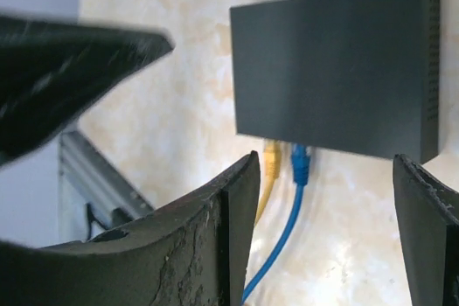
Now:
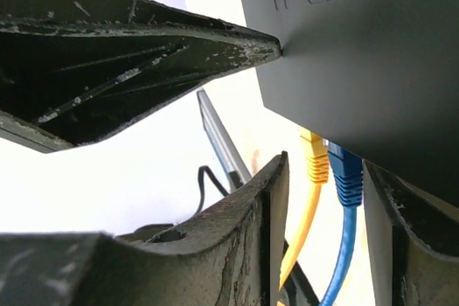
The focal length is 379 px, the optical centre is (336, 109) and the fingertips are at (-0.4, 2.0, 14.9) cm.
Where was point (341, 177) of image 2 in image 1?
[300, 168]
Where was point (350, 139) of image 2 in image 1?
[319, 140]
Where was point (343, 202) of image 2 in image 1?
[298, 184]
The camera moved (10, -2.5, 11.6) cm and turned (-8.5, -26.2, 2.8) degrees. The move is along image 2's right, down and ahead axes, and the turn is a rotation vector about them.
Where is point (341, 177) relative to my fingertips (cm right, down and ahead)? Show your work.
Match in image 1: (300, 168)
Lens distortion: small
Without the rotation = (300, 168) rotated by (8.5, 26.2, -2.8) degrees = (481, 110)
Disparity in x = 481 - 341 = 140 px
Pixels from centre = 481 - 336 = 145 px
Depth = (focal length * move right - pixels from centre * move ahead) / disparity = (379 * 10 - 145 * 11.6) / 140 = (3790 - 1682) / 140 = 2108 / 140 = 15.1 cm
Right of the camera = (x - centre x) * depth / focal length = (341 - 336) * 15.1 / 379 = 0.2 cm
Down from the camera = (y - centre y) * depth / focal length = (177 - 109) * 15.1 / 379 = 2.7 cm
From the fingertips = (right, down, depth) - fingertips = (0.2, 2.7, 15.1) - (-0.4, 2.0, 14.9) = (0.6, 0.7, 0.2) cm
Between the fingers? yes
